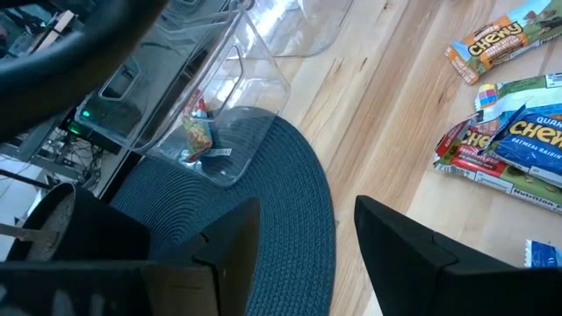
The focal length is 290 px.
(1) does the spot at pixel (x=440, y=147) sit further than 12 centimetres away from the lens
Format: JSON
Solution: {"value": true}
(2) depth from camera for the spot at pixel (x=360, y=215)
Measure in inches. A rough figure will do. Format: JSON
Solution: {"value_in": 4}
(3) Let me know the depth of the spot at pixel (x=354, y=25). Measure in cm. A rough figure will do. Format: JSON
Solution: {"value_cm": 32}
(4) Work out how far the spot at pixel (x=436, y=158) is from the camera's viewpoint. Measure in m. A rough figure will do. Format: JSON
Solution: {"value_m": 0.19}
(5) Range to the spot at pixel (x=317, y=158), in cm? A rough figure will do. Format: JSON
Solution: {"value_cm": 27}
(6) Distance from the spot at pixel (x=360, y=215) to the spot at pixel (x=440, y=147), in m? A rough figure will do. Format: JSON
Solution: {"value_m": 0.12}
